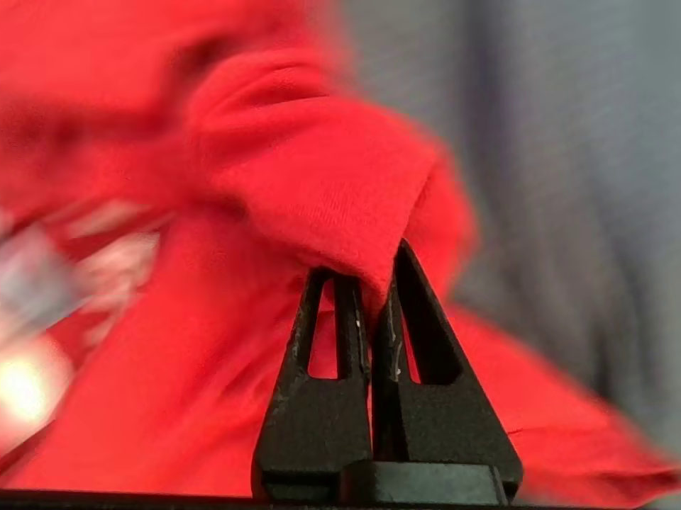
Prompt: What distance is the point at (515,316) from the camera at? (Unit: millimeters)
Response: 222mm

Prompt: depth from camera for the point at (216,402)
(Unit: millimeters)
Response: 170mm

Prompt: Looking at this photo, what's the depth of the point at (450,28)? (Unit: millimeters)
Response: 197mm

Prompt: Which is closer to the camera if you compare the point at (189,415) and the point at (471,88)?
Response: The point at (189,415)

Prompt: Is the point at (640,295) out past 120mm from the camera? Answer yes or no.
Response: Yes

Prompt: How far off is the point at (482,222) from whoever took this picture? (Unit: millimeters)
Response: 212mm

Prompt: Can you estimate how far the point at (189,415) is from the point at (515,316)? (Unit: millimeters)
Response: 153mm

